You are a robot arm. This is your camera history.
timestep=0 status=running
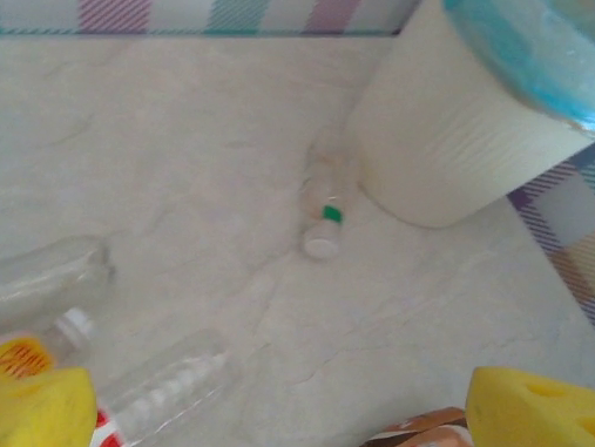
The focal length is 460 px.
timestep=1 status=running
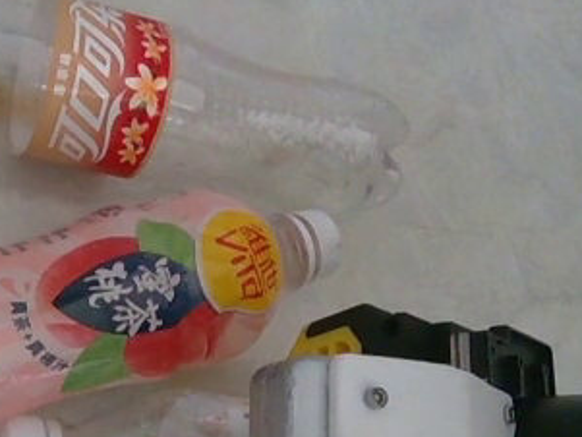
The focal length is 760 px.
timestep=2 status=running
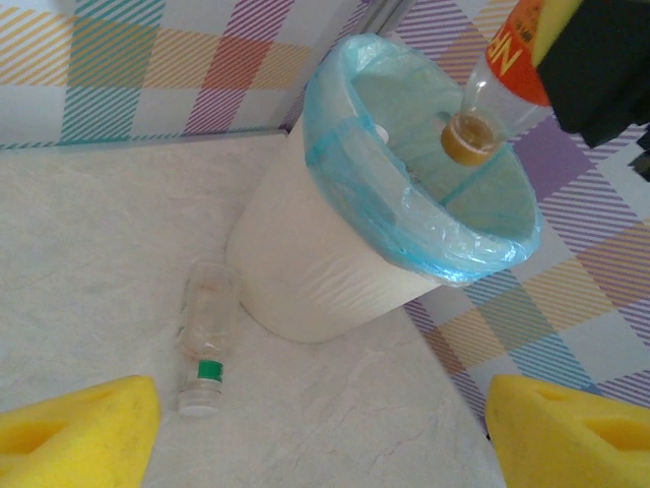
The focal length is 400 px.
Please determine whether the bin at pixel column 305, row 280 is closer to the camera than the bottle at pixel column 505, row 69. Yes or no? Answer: no
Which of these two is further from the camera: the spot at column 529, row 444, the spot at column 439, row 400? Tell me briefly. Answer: The spot at column 439, row 400 is the farther one.
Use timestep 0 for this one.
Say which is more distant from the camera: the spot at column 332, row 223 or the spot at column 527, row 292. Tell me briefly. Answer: That's the spot at column 527, row 292.
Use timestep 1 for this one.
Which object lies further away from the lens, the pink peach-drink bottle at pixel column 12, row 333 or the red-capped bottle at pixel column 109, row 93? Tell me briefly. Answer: The red-capped bottle is the farther one.
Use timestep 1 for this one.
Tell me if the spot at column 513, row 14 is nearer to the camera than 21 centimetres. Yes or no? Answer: no
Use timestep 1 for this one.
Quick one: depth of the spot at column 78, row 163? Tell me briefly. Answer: About 27.7 centimetres from the camera.
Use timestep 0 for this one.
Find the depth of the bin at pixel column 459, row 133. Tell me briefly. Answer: Estimated at 47.9 centimetres.
